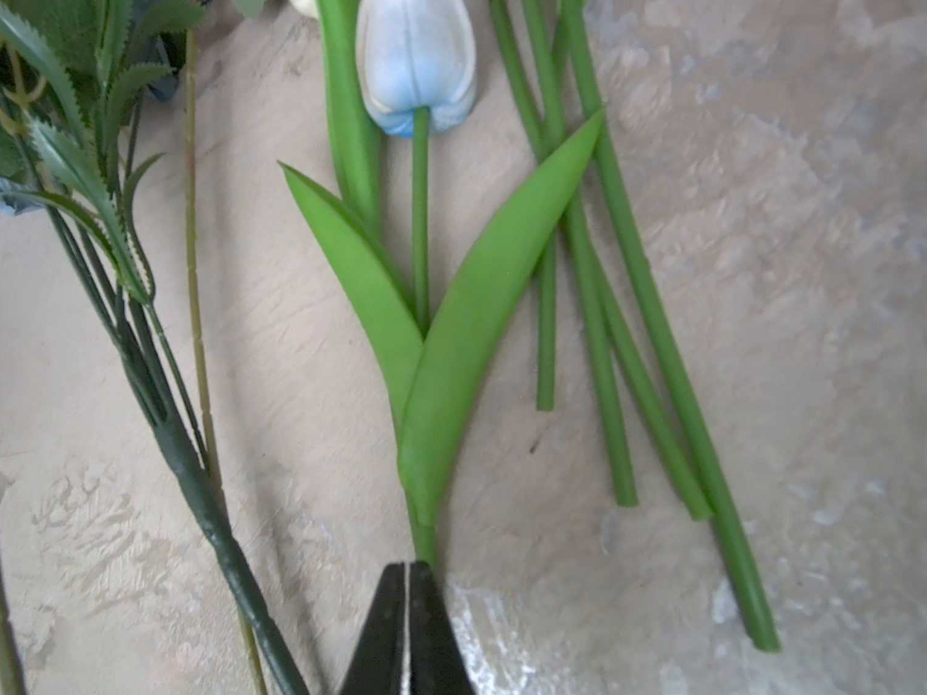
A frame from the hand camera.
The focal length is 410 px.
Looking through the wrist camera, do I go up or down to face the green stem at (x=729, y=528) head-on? up
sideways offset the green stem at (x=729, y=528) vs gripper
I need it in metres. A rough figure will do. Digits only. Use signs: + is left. -0.08
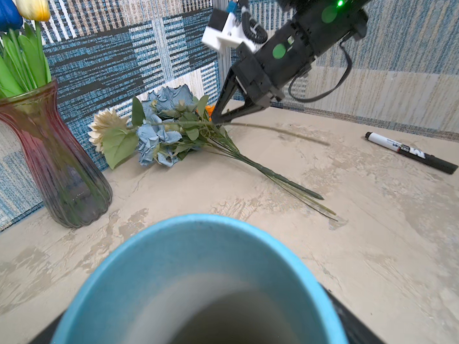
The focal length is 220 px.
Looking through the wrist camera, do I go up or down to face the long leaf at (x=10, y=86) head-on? up
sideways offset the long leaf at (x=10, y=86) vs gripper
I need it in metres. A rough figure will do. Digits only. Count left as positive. 0.25
